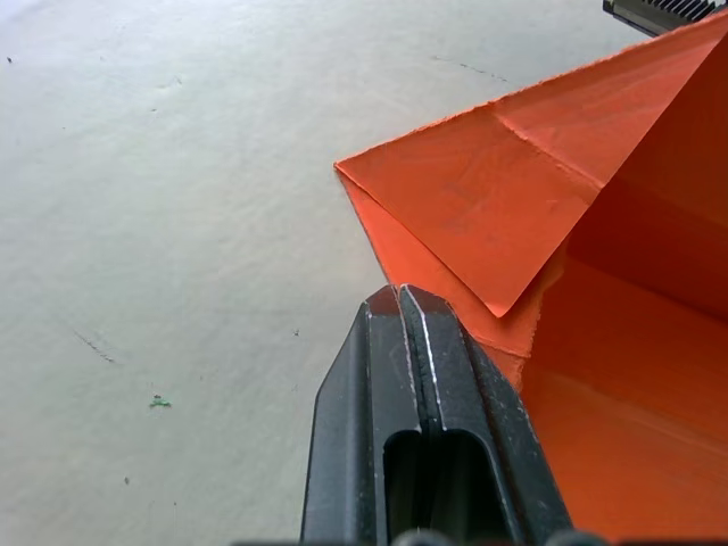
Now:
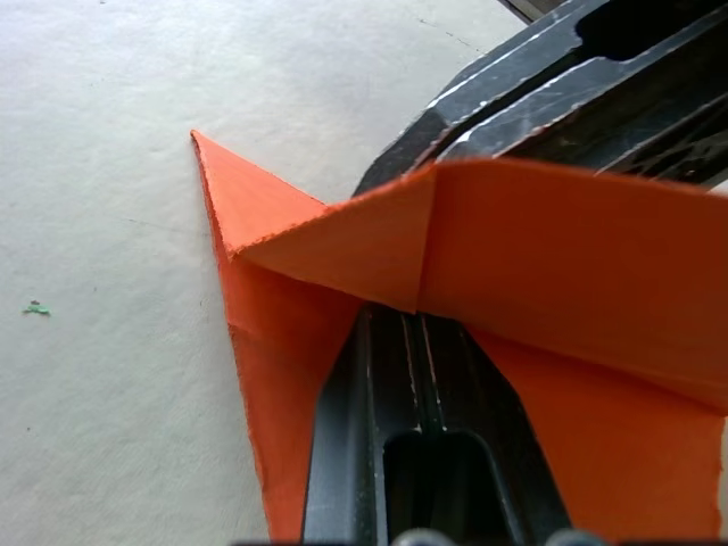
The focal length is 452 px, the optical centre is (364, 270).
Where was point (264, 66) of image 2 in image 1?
[300, 141]
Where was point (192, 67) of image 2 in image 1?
[239, 156]
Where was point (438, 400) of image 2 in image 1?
on the gripper
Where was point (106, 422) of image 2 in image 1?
[232, 490]
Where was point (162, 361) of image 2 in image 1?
[266, 431]
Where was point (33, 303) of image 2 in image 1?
[156, 397]
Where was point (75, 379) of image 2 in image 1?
[201, 457]
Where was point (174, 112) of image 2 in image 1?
[232, 202]
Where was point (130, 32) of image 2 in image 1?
[182, 135]
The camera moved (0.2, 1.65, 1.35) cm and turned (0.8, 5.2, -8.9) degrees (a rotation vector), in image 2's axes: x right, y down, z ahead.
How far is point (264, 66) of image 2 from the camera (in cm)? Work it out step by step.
Same point in image 1: (300, 141)
Lens distortion: small
With the camera's turn undone = (300, 141) rotated by (-0.8, -5.2, 8.9) degrees = (279, 134)
Shift in y = 134 - 66 = 68 px
Pixels from centre = 134 - 270 = -136 px
Depth = (focal length · move down - pixels from centre · move ahead) / shift = (452 · 1.65 - (-136) · 1.35) / 68 = (745.8 - (-183.6)) / 68 = 929.4 / 68 = 13.7 cm
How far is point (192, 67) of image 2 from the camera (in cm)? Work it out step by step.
Same point in image 1: (239, 156)
Lens distortion: small
With the camera's turn undone = (239, 156) rotated by (-0.8, -5.2, 8.9) degrees = (214, 138)
Shift in y = 138 - 67 = 71 px
Pixels from centre = 138 - 270 = -132 px
Depth = (focal length · move down - pixels from centre · move ahead) / shift = (452 · 1.65 - (-132) · 1.35) / 71 = (745.8 - (-178.2)) / 71 = 924 / 71 = 13.0 cm
